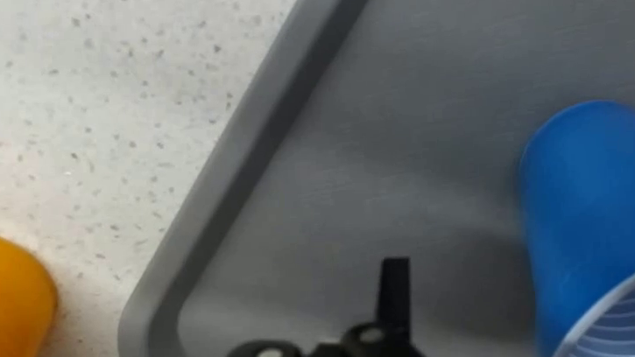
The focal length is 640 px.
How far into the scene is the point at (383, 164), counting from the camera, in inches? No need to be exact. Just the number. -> 10
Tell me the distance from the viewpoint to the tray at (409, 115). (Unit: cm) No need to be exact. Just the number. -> 24
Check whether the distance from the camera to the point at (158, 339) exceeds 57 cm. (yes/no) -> No
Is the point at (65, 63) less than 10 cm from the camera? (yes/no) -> No
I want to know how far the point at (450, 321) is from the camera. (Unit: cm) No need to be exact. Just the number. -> 28
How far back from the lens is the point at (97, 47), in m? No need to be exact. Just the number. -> 0.24
